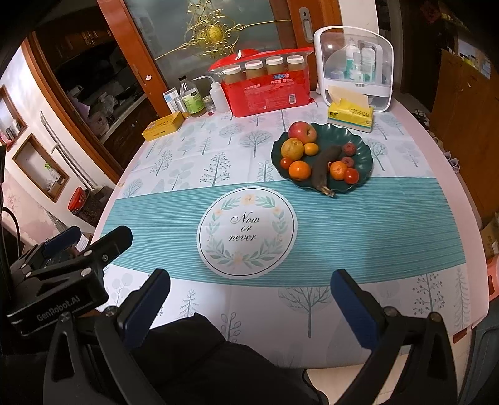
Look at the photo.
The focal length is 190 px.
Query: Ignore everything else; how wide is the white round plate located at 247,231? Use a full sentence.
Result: Width-wise, the white round plate located at 247,231 comes in at 20.6 cm.
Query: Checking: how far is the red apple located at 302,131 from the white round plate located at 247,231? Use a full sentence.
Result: In the real scene, the red apple and the white round plate located at 247,231 are separated by 26.4 cm, point to point.
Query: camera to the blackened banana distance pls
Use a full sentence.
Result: Measured from the camera, the blackened banana is 35.8 cm away.
